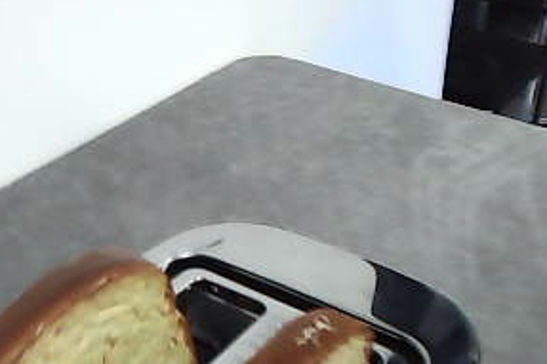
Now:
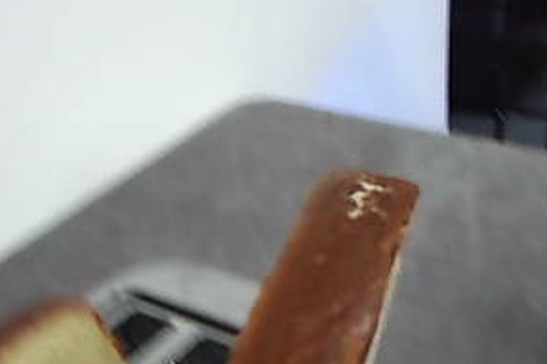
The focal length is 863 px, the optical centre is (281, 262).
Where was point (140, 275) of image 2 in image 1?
[202, 237]
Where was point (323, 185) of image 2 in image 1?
moved
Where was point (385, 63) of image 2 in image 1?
[391, 39]
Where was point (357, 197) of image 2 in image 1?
moved
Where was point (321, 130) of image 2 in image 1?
[344, 96]
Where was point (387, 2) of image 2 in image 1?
out of view
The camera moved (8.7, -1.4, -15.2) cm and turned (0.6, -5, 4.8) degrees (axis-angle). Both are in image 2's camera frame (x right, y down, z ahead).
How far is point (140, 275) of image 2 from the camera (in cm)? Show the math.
In image 1: (202, 237)
Lens distortion: small
Corrected for the turn = (202, 237) rotated by (-0.6, 5, -4.8) degrees = (276, 250)
Parallax in x = 276 − 140 = 136 px
Pixels from centre = 276 − 281 = -5 px
Depth = (focal length × move right − pixels from centre × move ahead) / parallax = (863 × 8.7 − (-5) × (-15.2)) / 136 = (7508.1 − 76) / 136 = 7432.1 / 136 = 54.6 cm
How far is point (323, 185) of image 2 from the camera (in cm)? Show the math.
In image 1: it moved, so can't triangulate
Depth by eye ≈ 12.6 cm
